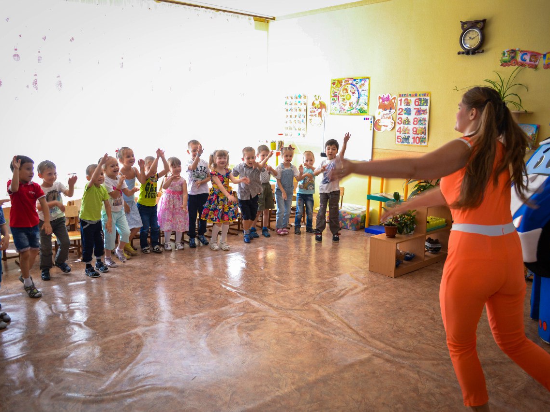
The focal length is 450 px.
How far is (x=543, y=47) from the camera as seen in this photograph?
5077 millimetres

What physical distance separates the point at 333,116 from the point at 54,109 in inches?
160

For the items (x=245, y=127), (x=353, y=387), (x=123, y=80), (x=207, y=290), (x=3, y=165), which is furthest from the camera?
(x=245, y=127)

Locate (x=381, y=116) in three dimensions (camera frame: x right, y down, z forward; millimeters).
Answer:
(1577, -1321, 6686)

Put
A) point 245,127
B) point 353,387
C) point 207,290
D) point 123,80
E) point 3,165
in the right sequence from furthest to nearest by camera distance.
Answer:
point 245,127
point 123,80
point 3,165
point 207,290
point 353,387

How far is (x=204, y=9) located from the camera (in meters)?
7.12

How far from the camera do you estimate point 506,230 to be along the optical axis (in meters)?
1.93

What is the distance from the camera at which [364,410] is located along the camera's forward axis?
247cm

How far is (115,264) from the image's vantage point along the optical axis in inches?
190

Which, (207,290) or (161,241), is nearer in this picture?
(207,290)

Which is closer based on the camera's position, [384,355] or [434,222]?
[384,355]

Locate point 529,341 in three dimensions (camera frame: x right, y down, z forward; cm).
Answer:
(116, 62, 208)

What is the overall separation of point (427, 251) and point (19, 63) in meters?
5.34

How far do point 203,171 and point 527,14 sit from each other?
415 cm

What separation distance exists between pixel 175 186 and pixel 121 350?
104 inches

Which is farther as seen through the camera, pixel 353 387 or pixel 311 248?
pixel 311 248

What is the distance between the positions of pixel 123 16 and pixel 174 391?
209 inches

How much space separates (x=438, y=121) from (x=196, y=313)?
13.9 feet

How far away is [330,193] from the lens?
5.99 metres

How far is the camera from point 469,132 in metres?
1.98

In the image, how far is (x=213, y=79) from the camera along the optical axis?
7.33m

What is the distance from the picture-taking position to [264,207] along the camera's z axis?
20.8 feet

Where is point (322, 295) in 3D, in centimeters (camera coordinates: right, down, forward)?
(43, 81, 409)
